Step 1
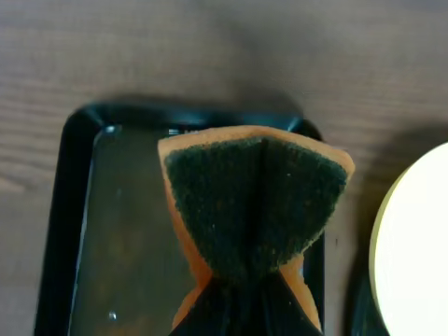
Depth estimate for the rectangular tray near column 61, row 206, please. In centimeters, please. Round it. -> 24 centimeters
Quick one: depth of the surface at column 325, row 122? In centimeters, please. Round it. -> 26 centimeters
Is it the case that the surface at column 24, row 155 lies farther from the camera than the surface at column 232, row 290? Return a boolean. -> true
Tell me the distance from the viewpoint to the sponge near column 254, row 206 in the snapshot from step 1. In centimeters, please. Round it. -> 7 centimeters
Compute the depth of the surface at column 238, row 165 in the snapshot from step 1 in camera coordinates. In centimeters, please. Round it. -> 7 centimeters
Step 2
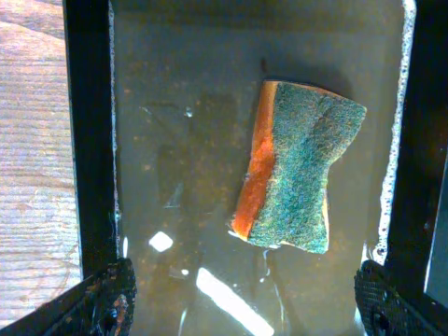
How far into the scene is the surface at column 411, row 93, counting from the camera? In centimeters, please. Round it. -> 18 centimeters
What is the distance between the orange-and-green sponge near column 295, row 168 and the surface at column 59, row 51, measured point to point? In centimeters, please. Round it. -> 14 centimeters
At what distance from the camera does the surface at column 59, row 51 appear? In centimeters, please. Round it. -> 17 centimeters
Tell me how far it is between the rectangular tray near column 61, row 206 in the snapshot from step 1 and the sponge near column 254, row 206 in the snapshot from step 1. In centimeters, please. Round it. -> 21 centimeters
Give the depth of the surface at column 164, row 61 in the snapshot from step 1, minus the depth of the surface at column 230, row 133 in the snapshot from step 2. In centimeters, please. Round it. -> 9 centimeters
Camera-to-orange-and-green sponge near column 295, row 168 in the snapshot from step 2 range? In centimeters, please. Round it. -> 16 centimeters
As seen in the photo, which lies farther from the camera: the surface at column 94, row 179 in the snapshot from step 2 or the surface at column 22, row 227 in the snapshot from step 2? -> the surface at column 22, row 227 in the snapshot from step 2
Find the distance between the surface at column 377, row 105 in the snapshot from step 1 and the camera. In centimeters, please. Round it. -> 27 centimeters
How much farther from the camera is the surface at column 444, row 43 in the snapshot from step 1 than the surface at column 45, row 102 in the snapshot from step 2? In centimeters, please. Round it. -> 11 centimeters
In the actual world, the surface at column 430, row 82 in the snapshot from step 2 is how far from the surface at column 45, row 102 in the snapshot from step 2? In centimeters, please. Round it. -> 22 centimeters
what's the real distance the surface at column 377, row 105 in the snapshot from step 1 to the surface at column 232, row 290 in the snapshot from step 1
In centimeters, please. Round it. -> 25 centimeters
